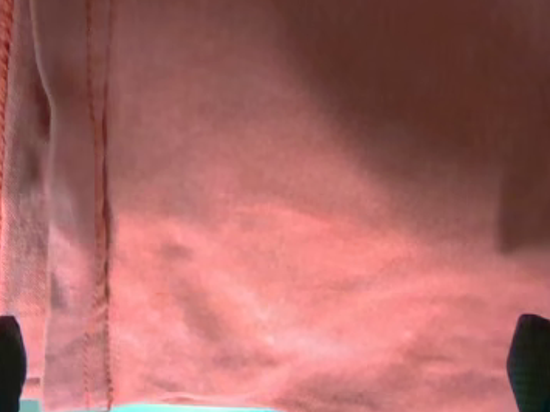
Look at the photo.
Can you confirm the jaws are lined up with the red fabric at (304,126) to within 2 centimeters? Nope
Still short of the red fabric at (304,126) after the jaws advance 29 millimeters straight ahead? Yep
